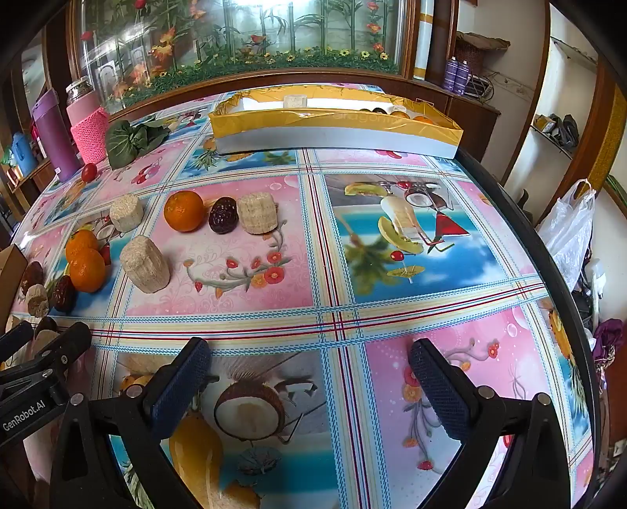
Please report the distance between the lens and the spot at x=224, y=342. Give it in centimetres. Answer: 11.5 cm.
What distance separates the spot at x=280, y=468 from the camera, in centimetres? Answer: 7.9 cm.
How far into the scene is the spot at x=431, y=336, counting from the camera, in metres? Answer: 0.116 m.
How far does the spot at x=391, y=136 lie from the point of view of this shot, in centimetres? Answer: 22.2 cm.
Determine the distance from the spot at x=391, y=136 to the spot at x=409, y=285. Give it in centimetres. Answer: 18.0 cm.
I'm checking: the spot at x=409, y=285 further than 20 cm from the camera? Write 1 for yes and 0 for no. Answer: 0
